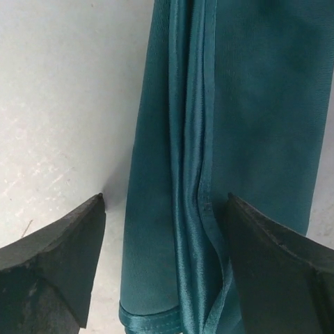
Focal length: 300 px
How far from the teal case at (259, 104) is the spot at (174, 270), in millimeters? Reply in plain English.
=> The Euclidean distance from the spot at (174, 270) to the teal case at (259, 104) measures 96 mm.
What distance is the shiny teal satin napkin at (259, 139) from the camera at, in millimeters? Reply in plain English.
=> In this image, the depth of the shiny teal satin napkin at (259, 139) is roughly 153 mm.
Find the distance between the spot at (227, 292) and the shiny teal satin napkin at (259, 139). In millimeters, please. Reply in plain English.
=> The estimated distance from the shiny teal satin napkin at (259, 139) to the spot at (227, 292) is 82 mm.
Let me know whether the spot at (208, 225) is farther from the camera than 300 mm.
=> No
Give me the depth of the teal case at (259, 104). In millimeters, please. Reply in plain English.
=> The distance between the lens and the teal case at (259, 104) is 148 mm.
What's the depth of the spot at (221, 148) in this frame, in millimeters? Reply in plain English.
=> Relative to the camera, the spot at (221, 148) sits at a depth of 150 mm.
The spot at (174, 270) — depth, in millimeters? Reply in plain English.
=> The distance between the lens and the spot at (174, 270) is 159 mm.
